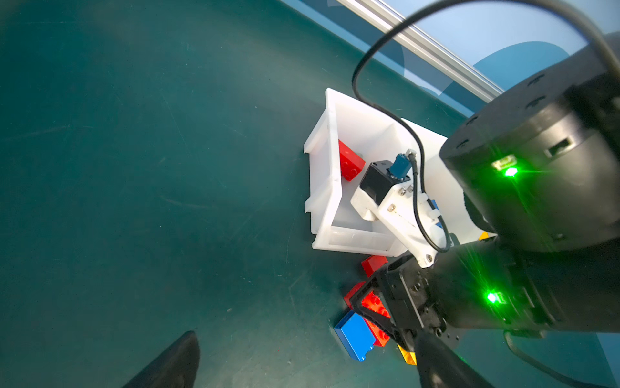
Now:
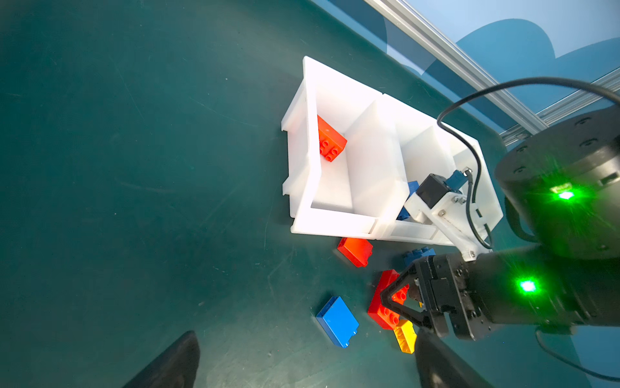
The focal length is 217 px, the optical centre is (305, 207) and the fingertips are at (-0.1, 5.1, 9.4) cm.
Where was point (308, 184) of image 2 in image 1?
[330, 204]
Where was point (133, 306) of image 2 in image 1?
[171, 309]
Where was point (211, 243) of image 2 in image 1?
[240, 255]
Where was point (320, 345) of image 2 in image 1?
[337, 357]
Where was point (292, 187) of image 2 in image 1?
[314, 205]
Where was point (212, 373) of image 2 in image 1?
[238, 376]
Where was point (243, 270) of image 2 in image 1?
[267, 280]
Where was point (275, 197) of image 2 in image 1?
[298, 214]
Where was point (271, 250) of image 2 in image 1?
[293, 263]
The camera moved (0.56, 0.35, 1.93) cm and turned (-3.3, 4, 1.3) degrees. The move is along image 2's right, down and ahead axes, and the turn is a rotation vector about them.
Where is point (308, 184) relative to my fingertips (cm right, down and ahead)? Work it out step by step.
Same point in image 1: (330, 204)
Lens distortion: small
Corrected for the turn = (330, 204) rotated by (3.3, -4, -1.3) degrees = (315, 191)
Disparity in x = 315 − 308 = 7 px, too small to triangulate
Depth ≈ 20.7 cm
Right of the camera = (x − centre x) × depth / focal length = (308 − 305) × 20.7 / 217 = 0.3 cm
Down from the camera = (y − centre y) × depth / focal length = (184 − 207) × 20.7 / 217 = -2.2 cm
From the fingertips = (right, down, depth) − fingertips = (0.3, -2.2, 20.7) − (-0.1, 5.1, 9.4) = (0.4, -7.3, 11.3) cm
Between the fingers? no
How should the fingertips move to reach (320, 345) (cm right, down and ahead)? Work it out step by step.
Same point in image 1: (337, 357)
Lens distortion: small
Corrected for the turn = (337, 357) rotated by (3.3, -4, -1.3) degrees = (324, 338)
Disparity in y = 338 − 345 = -7 px, too small to triangulate
Depth ≈ 23.2 cm
Right of the camera ≈ 1.6 cm
Down from the camera ≈ 13.6 cm
From the fingertips = (right, down, depth) − fingertips = (1.6, 13.6, 23.2) − (-0.1, 5.1, 9.4) = (1.7, 8.5, 13.8) cm
Between the fingers? no
